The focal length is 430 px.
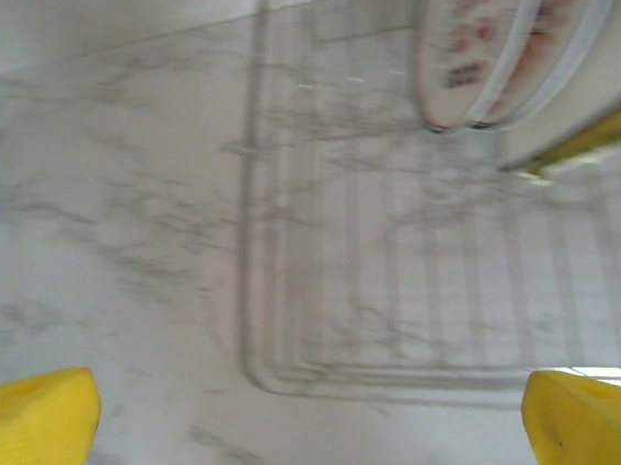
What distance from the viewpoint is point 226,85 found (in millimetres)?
471

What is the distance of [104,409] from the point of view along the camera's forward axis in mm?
404

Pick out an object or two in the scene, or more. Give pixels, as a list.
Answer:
- silver wire dish rack [251,233]

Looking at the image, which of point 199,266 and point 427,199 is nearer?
point 427,199

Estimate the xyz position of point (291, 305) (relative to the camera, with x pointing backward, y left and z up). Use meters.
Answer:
(-0.380, 0.016, -0.064)

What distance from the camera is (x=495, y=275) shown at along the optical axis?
340mm

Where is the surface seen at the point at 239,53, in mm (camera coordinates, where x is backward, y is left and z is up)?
(-479, 80, 202)

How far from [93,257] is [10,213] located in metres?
0.149

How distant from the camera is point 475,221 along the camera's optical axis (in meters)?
0.355

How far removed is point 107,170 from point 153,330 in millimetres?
199

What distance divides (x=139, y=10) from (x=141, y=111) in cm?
11.3

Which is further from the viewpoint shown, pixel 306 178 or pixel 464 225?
pixel 306 178

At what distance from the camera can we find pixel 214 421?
1.219 ft

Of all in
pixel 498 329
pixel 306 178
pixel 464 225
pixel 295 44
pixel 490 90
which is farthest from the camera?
pixel 295 44

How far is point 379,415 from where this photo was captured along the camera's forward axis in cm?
33.6

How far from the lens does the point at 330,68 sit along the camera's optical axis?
1.433 ft

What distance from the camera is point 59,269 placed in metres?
0.467

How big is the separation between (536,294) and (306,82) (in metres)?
0.291
